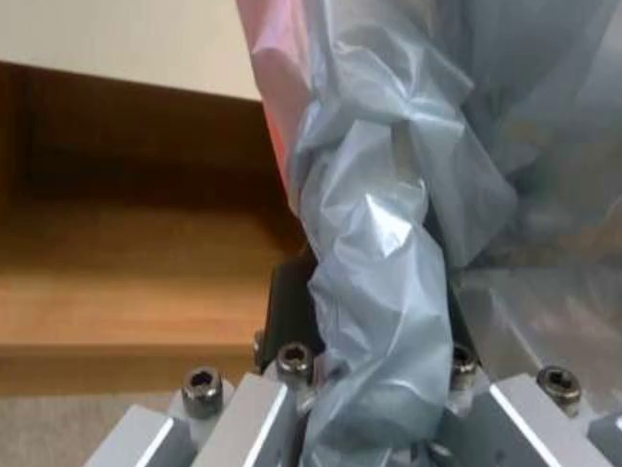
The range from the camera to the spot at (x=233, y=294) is 21 inches.
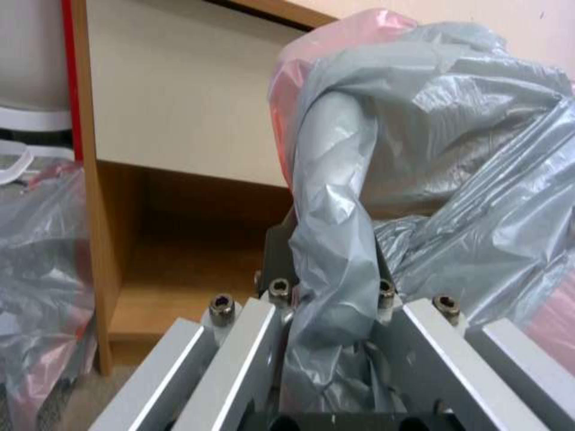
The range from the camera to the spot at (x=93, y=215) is 14 inches.
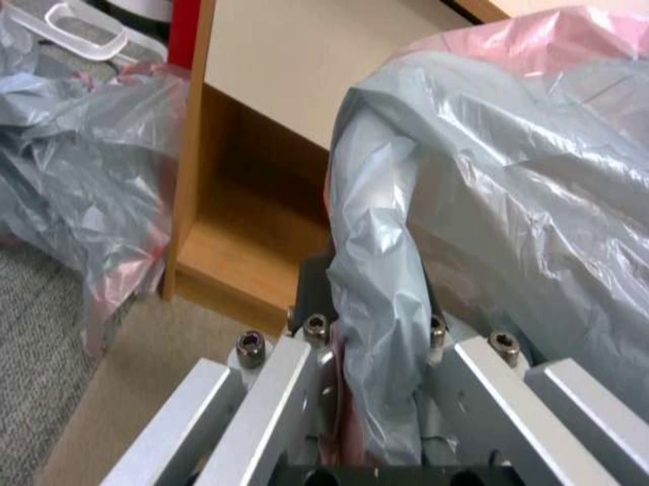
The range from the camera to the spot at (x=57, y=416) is 14 inches.
